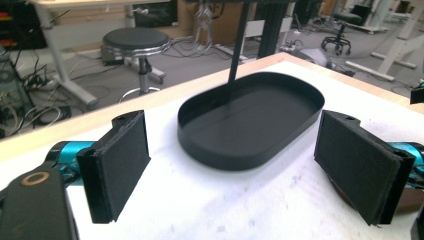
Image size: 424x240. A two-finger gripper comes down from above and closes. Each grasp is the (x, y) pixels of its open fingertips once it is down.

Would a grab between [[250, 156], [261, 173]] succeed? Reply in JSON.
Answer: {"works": true}

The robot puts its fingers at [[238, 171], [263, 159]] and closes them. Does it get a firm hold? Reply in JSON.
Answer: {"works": false, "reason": "too_narrow"}

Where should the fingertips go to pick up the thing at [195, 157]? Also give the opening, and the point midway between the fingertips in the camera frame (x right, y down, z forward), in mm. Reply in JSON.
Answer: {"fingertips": [[267, 145], [279, 164]], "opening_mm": 36, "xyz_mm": [84, 47, 300]}

